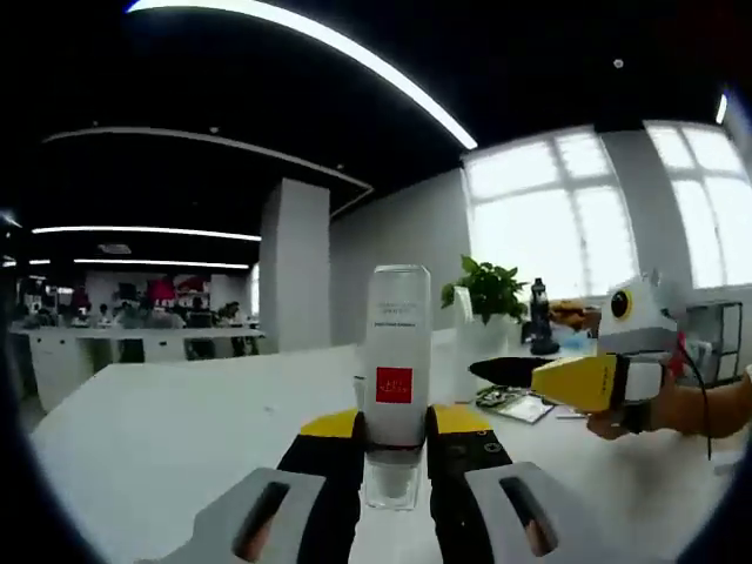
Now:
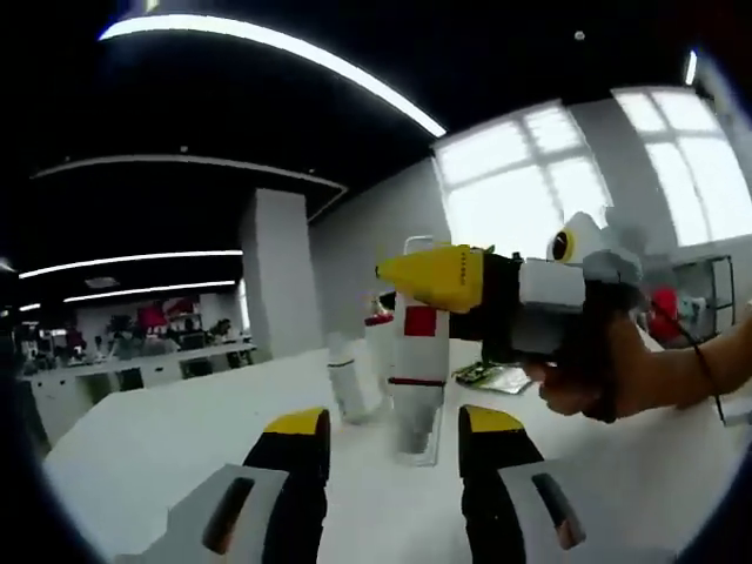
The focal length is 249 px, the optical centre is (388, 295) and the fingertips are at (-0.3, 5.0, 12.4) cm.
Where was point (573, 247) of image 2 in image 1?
[631, 307]
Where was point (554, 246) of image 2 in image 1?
[612, 302]
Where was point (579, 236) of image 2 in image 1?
[636, 297]
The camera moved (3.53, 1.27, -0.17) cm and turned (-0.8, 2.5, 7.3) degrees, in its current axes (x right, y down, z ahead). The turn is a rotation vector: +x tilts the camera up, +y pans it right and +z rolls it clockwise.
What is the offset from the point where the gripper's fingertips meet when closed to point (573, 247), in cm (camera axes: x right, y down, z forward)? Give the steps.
Same point in image 1: (631, 307)
Lens distortion: too large to triangulate
Depth by eye ≈ 13.6 cm
Right of the camera ≈ 13.0 cm
Down from the camera ≈ -3.4 cm
Offset = (right, down, depth) - fingertips = (13.0, -3.4, 13.6) - (-0.3, 5.0, 12.4) = (13.3, -8.4, 1.2) cm
Is that point where the fingertips would close? no
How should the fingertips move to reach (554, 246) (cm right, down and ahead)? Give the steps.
Same point in image 1: (612, 302)
Lens distortion: too large to triangulate
Depth by eye ≈ 16.4 cm
Right of the camera ≈ 13.2 cm
Down from the camera ≈ -3.9 cm
Offset = (right, down, depth) - fingertips = (13.2, -3.9, 16.4) - (-0.3, 5.0, 12.4) = (13.5, -8.9, 4.0) cm
Is that point where the fingertips would close? no
